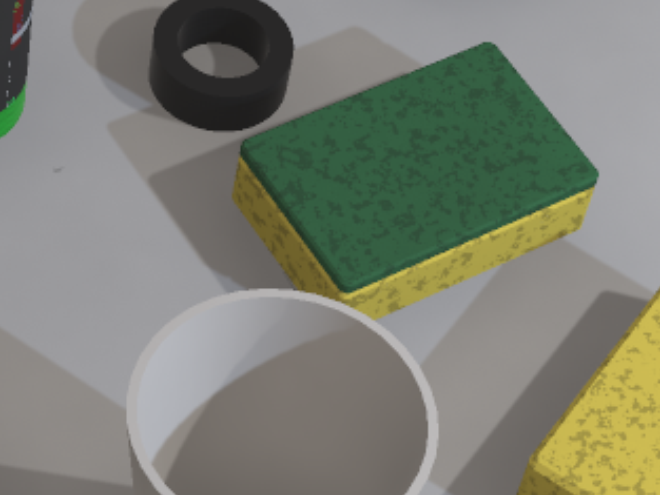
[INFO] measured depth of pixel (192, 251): 38.4 inches
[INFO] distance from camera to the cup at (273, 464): 35.3 inches
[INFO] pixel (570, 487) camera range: 35.3 inches
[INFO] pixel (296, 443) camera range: 35.0 inches
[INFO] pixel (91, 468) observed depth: 36.1 inches
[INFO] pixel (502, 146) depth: 38.6 inches
